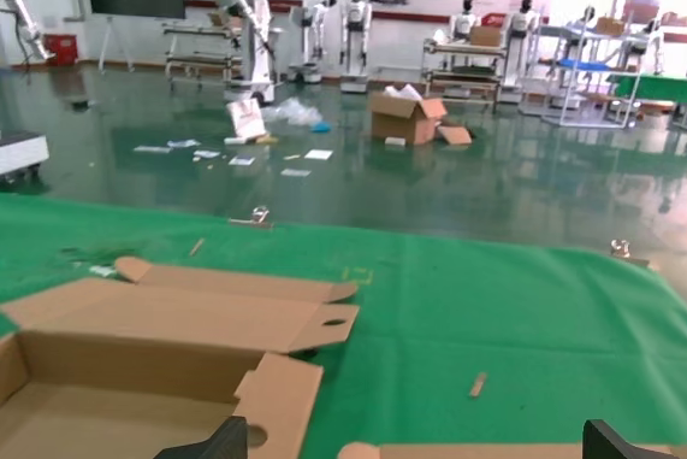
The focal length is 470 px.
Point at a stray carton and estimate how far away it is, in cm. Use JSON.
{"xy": [407, 119], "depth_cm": 404.9}
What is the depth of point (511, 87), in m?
5.656
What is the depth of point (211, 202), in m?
2.790
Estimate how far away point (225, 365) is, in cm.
39.8
